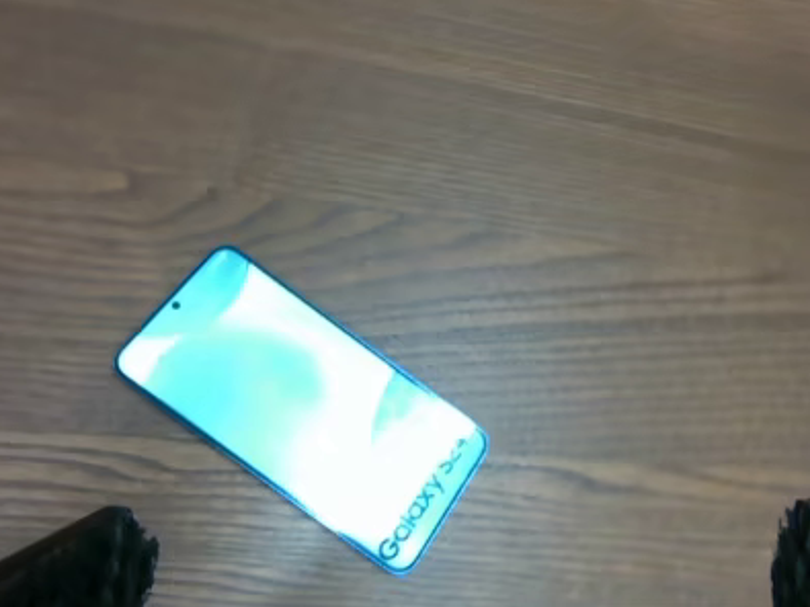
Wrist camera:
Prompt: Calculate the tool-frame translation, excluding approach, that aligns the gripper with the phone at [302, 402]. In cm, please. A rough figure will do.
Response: It's 7 cm to the left and 10 cm down.

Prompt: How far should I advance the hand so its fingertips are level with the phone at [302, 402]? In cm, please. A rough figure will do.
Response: Estimated 18 cm.

